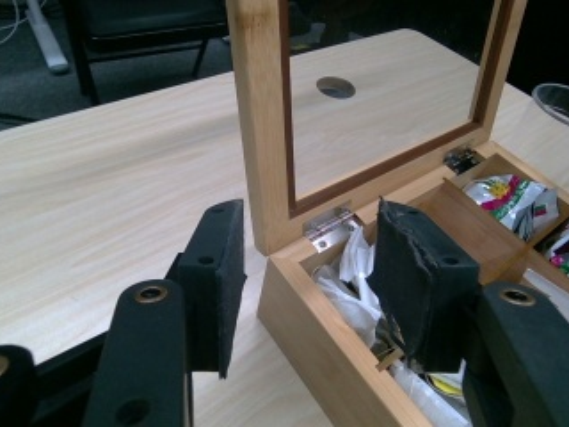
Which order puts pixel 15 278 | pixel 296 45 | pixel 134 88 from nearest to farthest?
pixel 296 45 → pixel 15 278 → pixel 134 88

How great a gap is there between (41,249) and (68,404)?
0.253 meters

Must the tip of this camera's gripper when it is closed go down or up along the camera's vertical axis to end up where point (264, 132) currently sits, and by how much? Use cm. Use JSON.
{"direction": "up", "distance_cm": 4.5}

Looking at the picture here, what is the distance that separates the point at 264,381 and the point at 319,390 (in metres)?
0.036

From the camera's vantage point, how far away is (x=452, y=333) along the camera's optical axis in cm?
6.5

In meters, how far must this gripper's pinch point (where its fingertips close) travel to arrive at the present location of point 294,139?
0.103

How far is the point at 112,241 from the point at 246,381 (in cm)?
14.6

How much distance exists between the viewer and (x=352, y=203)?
9.67 inches

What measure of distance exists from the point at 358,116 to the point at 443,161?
0.331 feet

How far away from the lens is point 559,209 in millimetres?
287

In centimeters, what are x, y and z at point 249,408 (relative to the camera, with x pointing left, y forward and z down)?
(2.1, 23.2, 11.8)

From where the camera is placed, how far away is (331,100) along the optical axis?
0.209 m

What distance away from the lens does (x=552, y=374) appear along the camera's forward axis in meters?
0.043

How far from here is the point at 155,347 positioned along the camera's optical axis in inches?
2.57

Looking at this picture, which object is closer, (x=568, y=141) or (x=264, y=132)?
(x=264, y=132)

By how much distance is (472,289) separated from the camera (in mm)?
61

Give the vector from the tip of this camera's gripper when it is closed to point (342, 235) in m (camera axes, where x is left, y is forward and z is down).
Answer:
(-0.027, 0.121, 0.006)

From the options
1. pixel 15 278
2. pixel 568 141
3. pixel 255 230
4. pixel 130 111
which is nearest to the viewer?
pixel 255 230

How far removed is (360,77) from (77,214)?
0.239 metres

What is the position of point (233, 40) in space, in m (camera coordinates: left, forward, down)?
(0.021, 0.158, -0.071)

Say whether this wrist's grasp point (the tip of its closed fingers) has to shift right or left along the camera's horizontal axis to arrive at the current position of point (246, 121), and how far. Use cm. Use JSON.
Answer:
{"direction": "left", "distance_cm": 2.6}

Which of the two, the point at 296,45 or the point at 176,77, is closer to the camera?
the point at 296,45

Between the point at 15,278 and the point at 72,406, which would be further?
the point at 15,278

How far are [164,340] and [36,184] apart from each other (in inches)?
12.49

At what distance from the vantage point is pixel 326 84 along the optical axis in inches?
7.95

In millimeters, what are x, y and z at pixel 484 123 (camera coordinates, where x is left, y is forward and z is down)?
(-158, 305, -71)

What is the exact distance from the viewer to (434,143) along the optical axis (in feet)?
0.922
